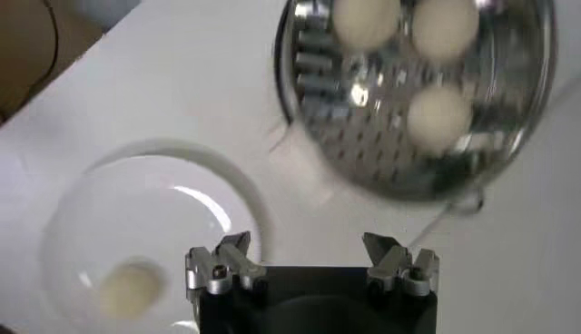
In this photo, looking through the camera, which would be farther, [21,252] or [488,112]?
[21,252]

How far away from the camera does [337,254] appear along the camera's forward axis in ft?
1.76

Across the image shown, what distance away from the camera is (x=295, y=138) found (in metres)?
0.49

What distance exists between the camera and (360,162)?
1.288ft

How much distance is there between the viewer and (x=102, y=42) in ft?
1.37

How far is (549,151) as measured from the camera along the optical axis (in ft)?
1.93

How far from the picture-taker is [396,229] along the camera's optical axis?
554 mm

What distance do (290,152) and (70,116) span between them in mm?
327

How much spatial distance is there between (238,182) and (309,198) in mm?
123

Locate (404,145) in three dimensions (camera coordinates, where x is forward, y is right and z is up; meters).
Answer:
(0.395, 0.147, 0.030)

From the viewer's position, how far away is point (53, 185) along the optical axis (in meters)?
0.43

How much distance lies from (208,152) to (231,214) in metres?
0.10

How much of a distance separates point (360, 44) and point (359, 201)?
0.28 m

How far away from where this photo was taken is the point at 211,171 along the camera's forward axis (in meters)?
0.47

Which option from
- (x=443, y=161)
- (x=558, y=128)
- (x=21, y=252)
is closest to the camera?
(x=443, y=161)

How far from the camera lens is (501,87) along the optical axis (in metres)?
0.37

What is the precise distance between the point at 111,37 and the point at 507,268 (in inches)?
32.40

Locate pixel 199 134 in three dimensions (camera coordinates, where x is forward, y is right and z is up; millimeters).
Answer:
(461, -147, 52)

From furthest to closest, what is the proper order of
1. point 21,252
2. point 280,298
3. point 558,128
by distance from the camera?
point 558,128 > point 21,252 > point 280,298

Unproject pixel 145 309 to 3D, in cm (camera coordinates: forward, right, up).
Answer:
(47.5, -23.9, -22.8)

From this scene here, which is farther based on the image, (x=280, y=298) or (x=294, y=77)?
(x=294, y=77)

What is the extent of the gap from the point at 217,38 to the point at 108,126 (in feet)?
0.68

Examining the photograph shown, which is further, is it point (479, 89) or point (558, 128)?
point (558, 128)
